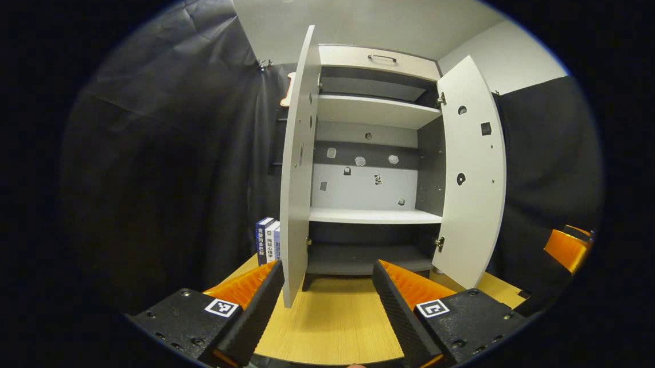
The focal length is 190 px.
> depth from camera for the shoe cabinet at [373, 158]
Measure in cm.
I'd say 80.8 cm.
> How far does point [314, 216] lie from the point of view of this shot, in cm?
Depth: 53.5 cm.
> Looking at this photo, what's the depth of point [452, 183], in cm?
48.7 cm.
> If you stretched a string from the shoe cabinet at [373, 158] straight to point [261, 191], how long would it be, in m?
Around 0.613 m.
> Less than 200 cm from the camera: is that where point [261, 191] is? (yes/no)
yes
